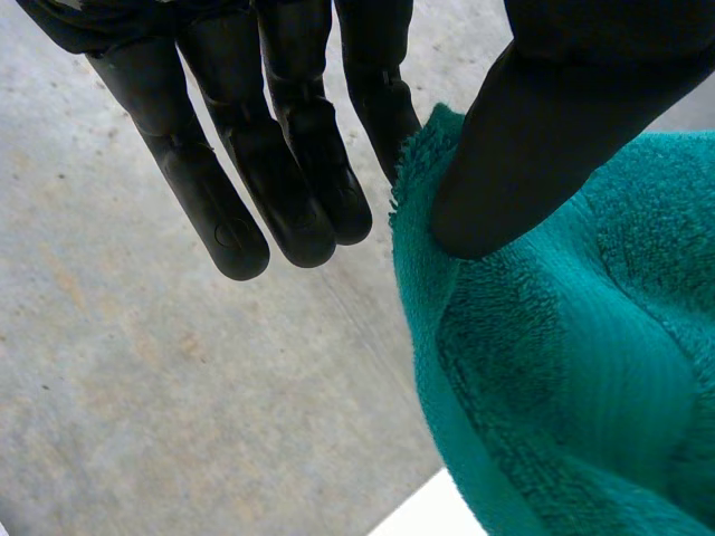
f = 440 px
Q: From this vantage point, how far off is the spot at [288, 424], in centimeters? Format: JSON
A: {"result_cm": 69.8}
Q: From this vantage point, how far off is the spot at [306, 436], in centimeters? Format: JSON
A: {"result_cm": 70.1}
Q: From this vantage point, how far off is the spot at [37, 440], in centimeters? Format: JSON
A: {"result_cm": 61.8}
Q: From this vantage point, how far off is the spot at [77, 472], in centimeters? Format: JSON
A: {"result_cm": 62.1}
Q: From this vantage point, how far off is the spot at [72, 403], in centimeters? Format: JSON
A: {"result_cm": 63.5}
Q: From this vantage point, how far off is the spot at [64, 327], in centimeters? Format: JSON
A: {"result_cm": 65.2}
